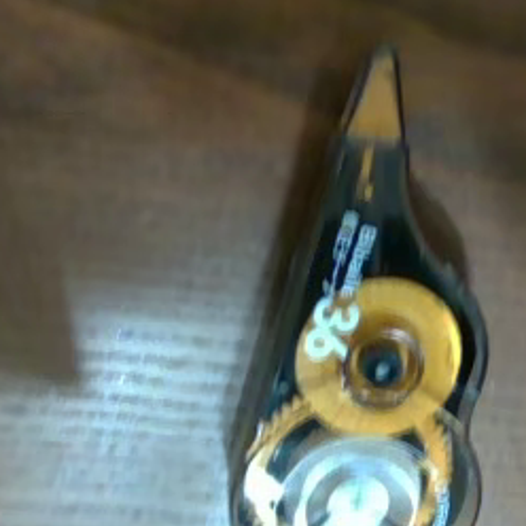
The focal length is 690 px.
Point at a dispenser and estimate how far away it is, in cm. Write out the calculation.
Position in the image: (359, 425)
Edges: (271, 323), (487, 333)
Size in the image = sqrt((487 - 271)^2 + (333 - 323)^2) = 216 px
Physical size ≈ 3.7 cm
Depth = focal length * physical size / size in the image = 690 * 3.7 / 216 = 11.8 cm
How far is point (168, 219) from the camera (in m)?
0.116
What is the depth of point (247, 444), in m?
0.126
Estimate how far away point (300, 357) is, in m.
0.116
